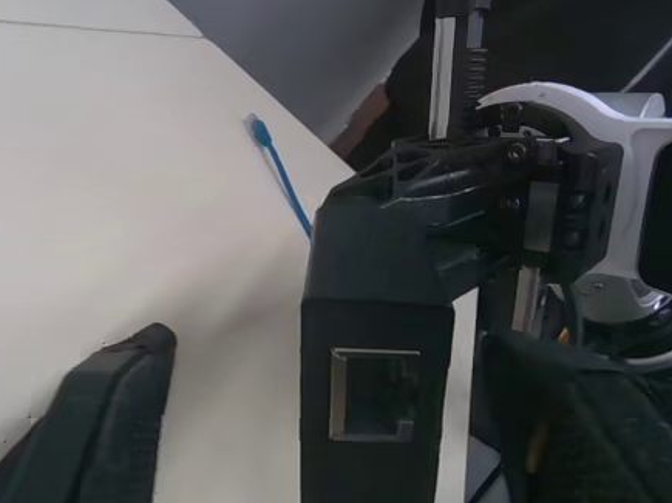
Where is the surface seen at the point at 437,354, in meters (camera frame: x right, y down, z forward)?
(0.014, 0.015, 0.087)

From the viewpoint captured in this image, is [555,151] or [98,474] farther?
[555,151]

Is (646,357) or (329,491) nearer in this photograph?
(329,491)

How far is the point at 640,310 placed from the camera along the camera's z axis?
1.063 ft

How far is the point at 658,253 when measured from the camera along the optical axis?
162 mm

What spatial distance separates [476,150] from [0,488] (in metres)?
0.130

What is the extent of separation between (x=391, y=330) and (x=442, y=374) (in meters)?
0.010

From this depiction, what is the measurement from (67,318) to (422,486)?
0.182m

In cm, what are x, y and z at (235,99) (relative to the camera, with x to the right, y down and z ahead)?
(-9.1, -13.7, 55.5)

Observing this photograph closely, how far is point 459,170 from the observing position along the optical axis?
0.151 meters

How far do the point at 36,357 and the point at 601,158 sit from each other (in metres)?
0.187

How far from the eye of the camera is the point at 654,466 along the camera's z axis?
0.063 m

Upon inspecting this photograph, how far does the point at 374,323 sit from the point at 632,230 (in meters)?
0.110

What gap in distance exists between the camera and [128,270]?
27.7 cm

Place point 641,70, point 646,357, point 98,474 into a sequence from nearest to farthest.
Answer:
point 98,474, point 646,357, point 641,70

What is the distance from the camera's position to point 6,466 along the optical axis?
0.197 ft

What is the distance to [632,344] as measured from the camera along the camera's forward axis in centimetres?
33.7

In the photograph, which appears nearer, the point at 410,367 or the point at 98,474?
the point at 98,474

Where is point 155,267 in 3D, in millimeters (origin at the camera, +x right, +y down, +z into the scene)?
(-89, 8, 293)

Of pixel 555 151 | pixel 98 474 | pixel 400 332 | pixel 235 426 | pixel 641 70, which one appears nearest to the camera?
pixel 98 474

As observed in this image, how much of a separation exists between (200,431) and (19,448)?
18.1 centimetres

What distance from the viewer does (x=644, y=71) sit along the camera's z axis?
817 mm

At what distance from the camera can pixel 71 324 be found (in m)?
0.228
